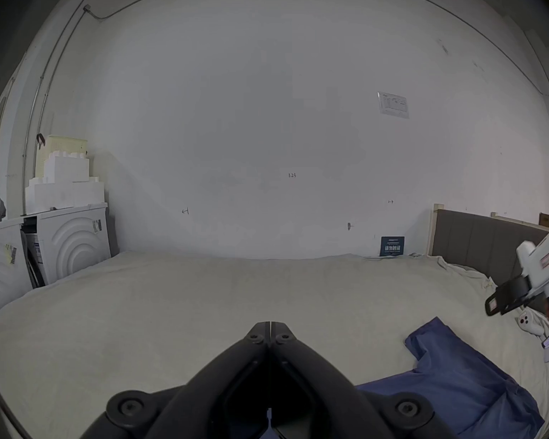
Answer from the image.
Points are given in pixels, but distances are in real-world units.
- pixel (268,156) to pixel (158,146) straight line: 71.6 centimeters
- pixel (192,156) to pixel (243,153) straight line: 31.1 centimeters
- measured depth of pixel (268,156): 110.4 centimeters
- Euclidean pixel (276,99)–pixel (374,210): 86.8 centimeters
